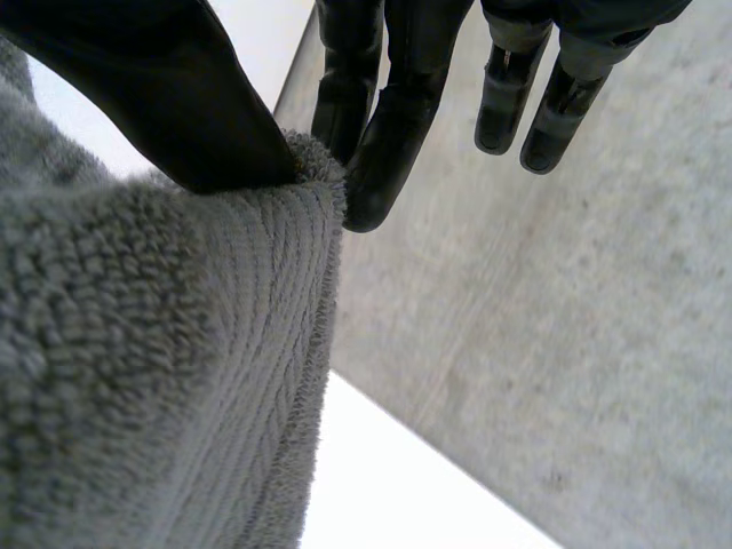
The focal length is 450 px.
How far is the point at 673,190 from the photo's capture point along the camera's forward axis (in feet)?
1.83

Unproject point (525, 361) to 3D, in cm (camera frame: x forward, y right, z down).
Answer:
(64.2, 23.3, 13.0)

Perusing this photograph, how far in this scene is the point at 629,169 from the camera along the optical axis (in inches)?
23.11

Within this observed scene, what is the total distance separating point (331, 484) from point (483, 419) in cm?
26.2

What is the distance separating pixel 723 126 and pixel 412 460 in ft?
1.92

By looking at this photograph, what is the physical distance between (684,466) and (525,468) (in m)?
0.19

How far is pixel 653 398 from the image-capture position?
1.814 feet

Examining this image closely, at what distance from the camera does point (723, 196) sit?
1.740 feet

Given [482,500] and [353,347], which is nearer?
[482,500]

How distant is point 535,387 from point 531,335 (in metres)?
0.07

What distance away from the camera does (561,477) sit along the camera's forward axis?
1.980 ft

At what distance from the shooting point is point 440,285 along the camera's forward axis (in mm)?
725

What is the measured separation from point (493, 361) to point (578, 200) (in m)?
0.26

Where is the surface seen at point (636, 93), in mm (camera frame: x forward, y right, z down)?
(590, 362, -235)

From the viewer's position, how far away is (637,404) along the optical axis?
22.11 inches

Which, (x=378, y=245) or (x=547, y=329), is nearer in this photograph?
(x=547, y=329)

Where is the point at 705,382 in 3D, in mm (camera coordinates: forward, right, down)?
(526, 405, 132)

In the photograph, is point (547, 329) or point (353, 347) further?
point (353, 347)

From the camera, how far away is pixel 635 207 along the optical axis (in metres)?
0.58

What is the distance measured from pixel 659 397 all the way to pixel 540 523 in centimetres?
23.5

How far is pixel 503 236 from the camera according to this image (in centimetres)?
67.3
